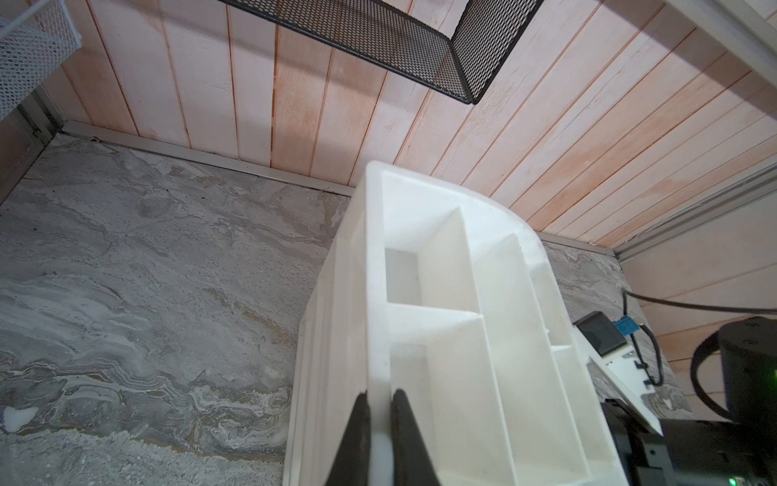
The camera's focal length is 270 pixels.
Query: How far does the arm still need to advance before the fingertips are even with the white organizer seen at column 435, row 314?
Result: 6.1 centimeters
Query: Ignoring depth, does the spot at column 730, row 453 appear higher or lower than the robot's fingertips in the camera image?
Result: lower
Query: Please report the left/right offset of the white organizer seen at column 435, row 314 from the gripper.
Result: right: 3.1 centimeters
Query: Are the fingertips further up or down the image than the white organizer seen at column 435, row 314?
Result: down
